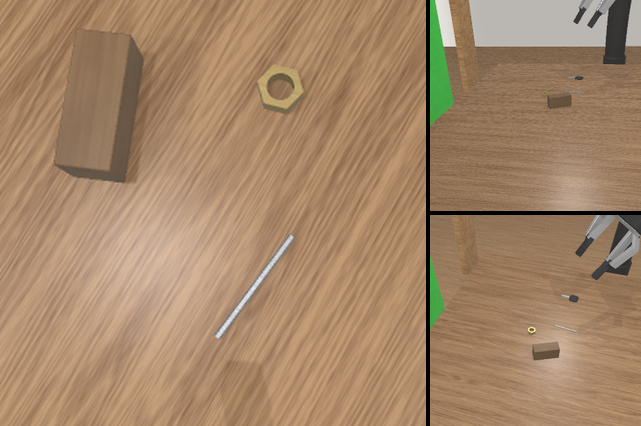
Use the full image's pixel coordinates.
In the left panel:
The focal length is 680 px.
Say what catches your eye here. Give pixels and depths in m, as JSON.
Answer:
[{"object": "block", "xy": [99, 107], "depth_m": 0.297}, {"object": "nut", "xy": [281, 75], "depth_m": 0.319}]

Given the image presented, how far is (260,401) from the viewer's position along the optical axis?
310mm

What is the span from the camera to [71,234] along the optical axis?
0.326 metres

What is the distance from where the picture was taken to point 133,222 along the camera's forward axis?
32.4 cm

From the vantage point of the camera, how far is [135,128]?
0.329 metres

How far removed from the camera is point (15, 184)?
33.1 cm

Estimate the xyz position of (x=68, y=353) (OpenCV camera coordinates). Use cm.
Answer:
(-6.6, 6.4, 31.9)

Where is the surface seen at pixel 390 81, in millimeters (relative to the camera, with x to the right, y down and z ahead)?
(86, -63, 322)

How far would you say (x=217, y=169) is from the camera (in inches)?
12.74

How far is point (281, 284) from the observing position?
1.034 ft

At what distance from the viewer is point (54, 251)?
1.068ft

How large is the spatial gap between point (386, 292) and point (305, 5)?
144 millimetres

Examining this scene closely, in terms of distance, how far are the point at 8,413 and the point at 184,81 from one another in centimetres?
17.3
